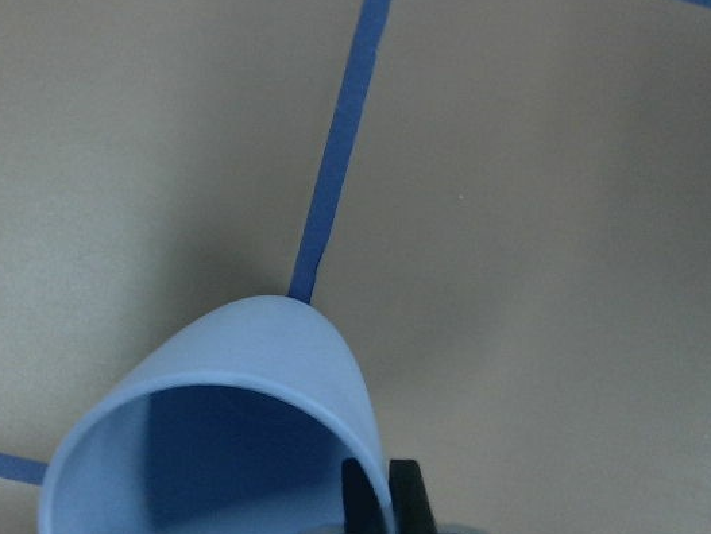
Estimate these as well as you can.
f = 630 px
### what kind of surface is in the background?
A plain greyish-beige flat surface marked with strips of blue tape.

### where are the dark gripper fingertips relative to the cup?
at the cup's rim, one on each side of its wall

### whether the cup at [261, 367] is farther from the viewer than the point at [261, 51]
nope

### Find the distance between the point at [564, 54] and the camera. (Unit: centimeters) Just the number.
23.5

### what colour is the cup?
light blue

